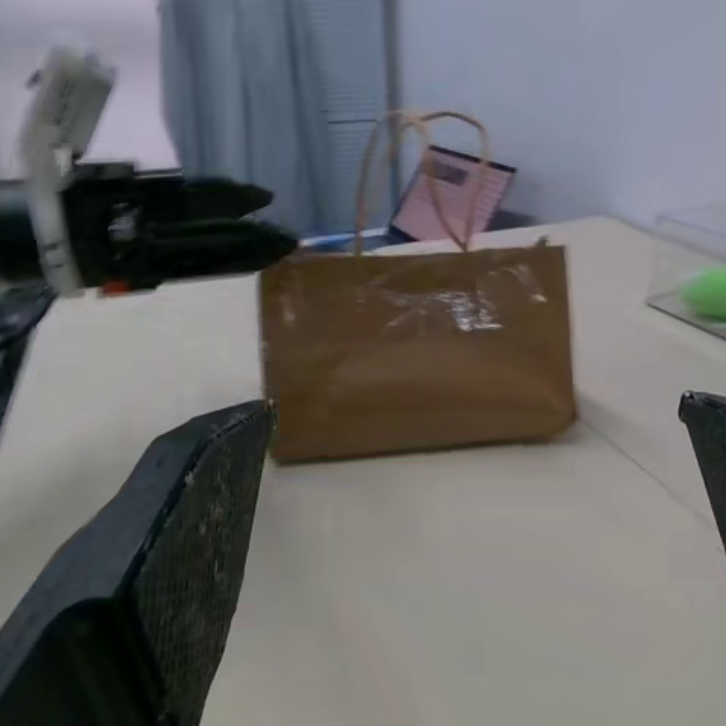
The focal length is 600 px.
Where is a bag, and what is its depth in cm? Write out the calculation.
Location: (441, 350)
Opposite edges: (262, 300), (565, 279)
Apparent size = √((565 - 262)² + (300 - 279)²) = 304 px
Real size ≈ 18.9 cm
Depth = focal length · real size / apparent size = 600 · 18.9 / 304 = 37.3 cm
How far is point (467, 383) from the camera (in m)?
0.380
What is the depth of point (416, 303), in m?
0.375
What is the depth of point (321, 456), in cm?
38.3
